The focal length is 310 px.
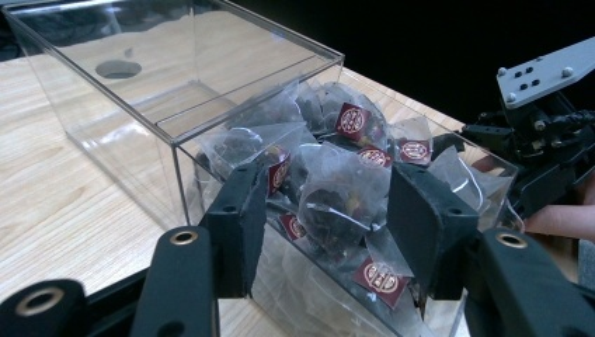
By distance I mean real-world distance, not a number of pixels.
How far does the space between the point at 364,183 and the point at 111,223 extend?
0.195 m

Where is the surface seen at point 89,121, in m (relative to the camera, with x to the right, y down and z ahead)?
(-0.147, -0.033, 0.213)

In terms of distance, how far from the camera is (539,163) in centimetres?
23.1

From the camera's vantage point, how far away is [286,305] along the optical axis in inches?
6.80

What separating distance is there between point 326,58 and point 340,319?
187mm

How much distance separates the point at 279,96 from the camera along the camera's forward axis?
0.624 feet

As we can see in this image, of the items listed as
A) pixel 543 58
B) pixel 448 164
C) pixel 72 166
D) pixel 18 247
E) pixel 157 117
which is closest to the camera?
pixel 448 164

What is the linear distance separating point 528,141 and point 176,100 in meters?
0.339

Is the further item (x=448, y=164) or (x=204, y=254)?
(x=448, y=164)

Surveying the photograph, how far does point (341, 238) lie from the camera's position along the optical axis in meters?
0.140

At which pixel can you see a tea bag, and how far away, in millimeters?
(337, 195), 137 millimeters

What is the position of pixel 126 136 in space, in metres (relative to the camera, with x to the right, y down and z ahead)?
(-0.101, -0.019, 0.179)

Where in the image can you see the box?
[141,106]

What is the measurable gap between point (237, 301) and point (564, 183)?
252 millimetres

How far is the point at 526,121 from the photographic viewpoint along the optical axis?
22.1 centimetres

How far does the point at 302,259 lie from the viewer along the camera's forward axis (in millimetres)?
133

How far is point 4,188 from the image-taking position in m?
0.236

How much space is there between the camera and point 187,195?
17.0cm

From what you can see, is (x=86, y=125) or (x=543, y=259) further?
(x=86, y=125)
